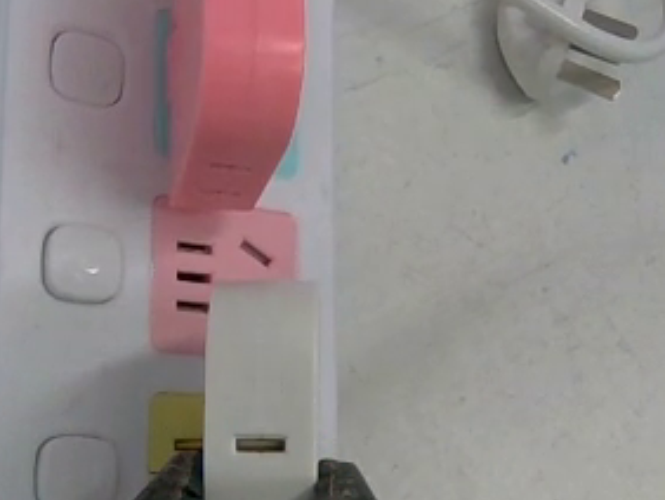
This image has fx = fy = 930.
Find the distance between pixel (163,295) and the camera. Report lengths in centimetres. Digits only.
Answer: 19.4
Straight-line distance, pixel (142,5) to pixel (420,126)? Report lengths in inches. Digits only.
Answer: 3.8
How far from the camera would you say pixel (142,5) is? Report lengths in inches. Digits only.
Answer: 8.3
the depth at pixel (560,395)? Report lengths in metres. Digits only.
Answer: 0.279
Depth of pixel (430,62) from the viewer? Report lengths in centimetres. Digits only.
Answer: 28.4
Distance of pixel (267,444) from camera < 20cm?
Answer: Yep.
